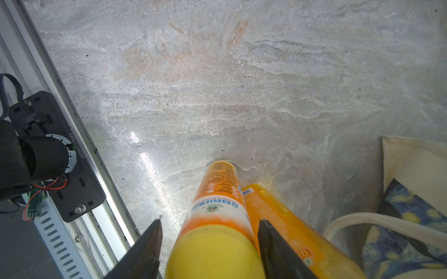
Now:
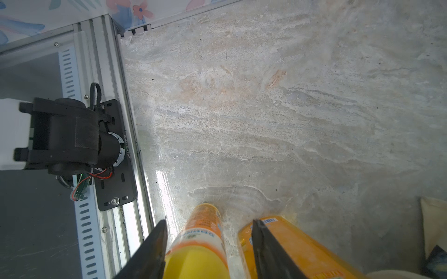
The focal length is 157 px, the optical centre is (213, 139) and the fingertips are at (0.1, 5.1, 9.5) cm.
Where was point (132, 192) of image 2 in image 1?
[98, 195]
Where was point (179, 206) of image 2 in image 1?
[154, 196]
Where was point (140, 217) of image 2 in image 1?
[115, 216]
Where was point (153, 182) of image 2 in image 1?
[120, 179]
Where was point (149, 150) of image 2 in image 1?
[106, 144]
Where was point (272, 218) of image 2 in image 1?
[249, 188]
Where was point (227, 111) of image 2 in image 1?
[187, 82]
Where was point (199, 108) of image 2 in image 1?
[155, 84]
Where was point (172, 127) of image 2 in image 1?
[126, 113]
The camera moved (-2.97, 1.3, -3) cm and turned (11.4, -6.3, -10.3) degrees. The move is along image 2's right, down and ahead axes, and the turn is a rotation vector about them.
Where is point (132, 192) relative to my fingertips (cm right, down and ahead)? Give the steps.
In image 1: (98, 195)
Lens distortion: small
With the camera's turn undone = (98, 195) rotated by (-11.4, 6.3, 10.3) degrees = (104, 206)
Parallax in x = 104 - 132 = -28 px
Pixels from centre = 104 - 213 = -109 px
Depth = (focal length × move right - pixels from centre × move ahead) / parallax = (157 × (-2.97) - (-109) × (-3)) / (-28) = (-466.29 - 327) / (-28) = -793.29 / (-28) = 28.3 cm
Right of the camera ≈ -14.7 cm
Down from the camera ≈ 8.9 cm
Offset = (right, down, depth) - fingertips = (-14.7, 8.9, 28.3) - (0.1, 5.1, 9.5) = (-14.8, 3.8, 18.8) cm
Between the fingers? no
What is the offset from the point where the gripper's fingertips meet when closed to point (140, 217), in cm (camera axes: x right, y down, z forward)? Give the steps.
In image 1: (115, 216)
Lens distortion: small
With the camera's turn undone = (115, 216) rotated by (-11.4, 6.3, 10.3) degrees = (113, 233)
Parallax in x = 113 - 140 = -27 px
Pixels from centre = 113 - 213 = -100 px
Depth = (focal length × move right - pixels from centre × move ahead) / parallax = (157 × (-2.97) - (-100) × (-3)) / (-27) = (-466.29 - 300) / (-27) = -766.29 / (-27) = 28.4 cm
Right of the camera ≈ -13.3 cm
Down from the camera ≈ 13.1 cm
Offset = (right, down, depth) - fingertips = (-13.3, 13.1, 28.4) - (0.1, 5.1, 9.5) = (-13.4, 8.0, 18.9) cm
Between the fingers? no
